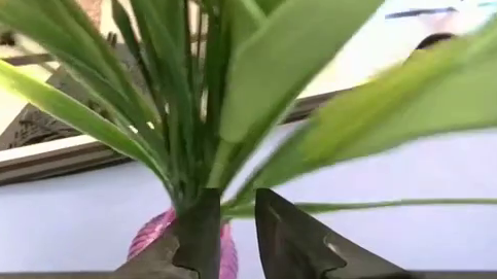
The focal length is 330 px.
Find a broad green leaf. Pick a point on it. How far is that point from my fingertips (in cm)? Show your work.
Where the fingertips would meet: pixel (238, 205), depth: about 11.0 cm
Broad green leaf: pixel (293, 45), depth: about 9.6 cm
Forward = object depth - fingertip depth = 9.6 - 11.0 = -1.4 cm
Right of the fingertips: about 1.5 cm
Down from the fingertips: about -4.8 cm
Total distance = sqrt(forward^2 + right^2 + down^2) = sqrt((-1.4)^2 + 1.5^2 + (-4.8)^2) = 5.2 cm
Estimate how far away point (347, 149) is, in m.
0.105
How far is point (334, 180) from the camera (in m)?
0.359
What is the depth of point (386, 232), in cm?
32.8
